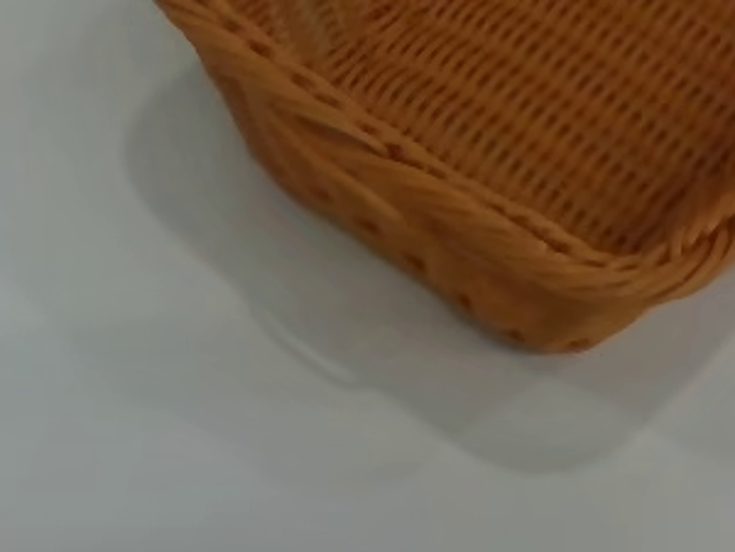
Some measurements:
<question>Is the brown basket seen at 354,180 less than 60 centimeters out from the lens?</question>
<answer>yes</answer>
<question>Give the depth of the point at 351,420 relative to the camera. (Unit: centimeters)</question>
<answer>Roughly 46.8 centimeters.</answer>
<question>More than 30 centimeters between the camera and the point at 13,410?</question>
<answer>yes</answer>
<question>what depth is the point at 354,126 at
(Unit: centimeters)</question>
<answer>Approximately 43.7 centimeters.</answer>
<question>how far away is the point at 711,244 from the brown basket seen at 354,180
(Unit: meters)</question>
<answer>My estimate is 0.107 meters.</answer>
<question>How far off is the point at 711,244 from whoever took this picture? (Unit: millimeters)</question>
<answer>420 millimeters.</answer>
